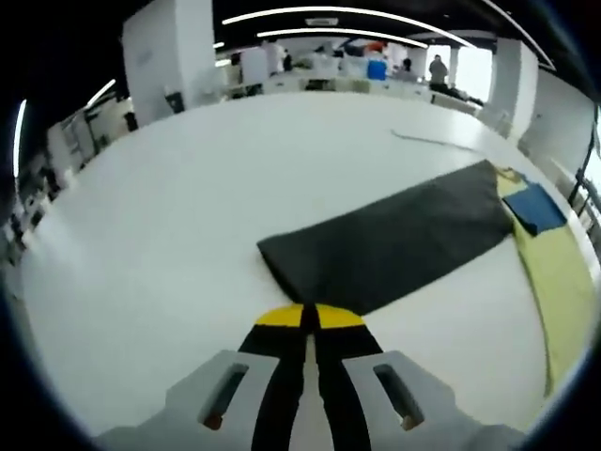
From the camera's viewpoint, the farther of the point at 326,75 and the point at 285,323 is the point at 326,75.
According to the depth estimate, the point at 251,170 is 26 centimeters from the camera.
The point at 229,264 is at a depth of 16 centimeters.
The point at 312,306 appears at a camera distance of 11 centimeters.
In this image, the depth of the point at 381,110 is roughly 51 centimeters.
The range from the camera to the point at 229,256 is 16 centimeters.
